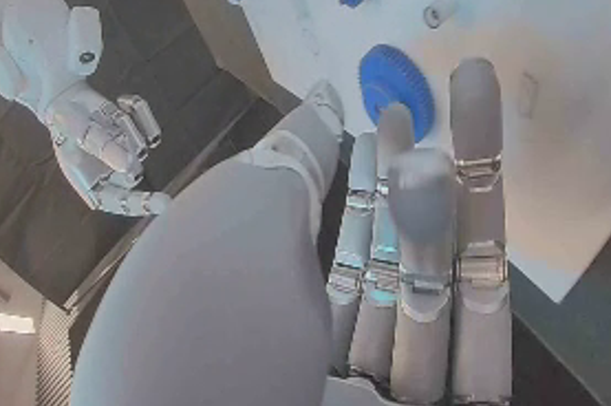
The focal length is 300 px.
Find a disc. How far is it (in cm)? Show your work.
Location: (398, 91)
Edges: (361, 60), (429, 128)
Apparent size = √((429 − 361)² + (128 − 60)²) = 96 px
Actual size ≈ 5.4 cm
Distance from the camera = focal length × actual size / apparent size = 300 × 5.4 / 96 = 16.9 cm
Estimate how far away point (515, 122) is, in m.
0.12
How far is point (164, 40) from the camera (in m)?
1.13
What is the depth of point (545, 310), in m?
0.16
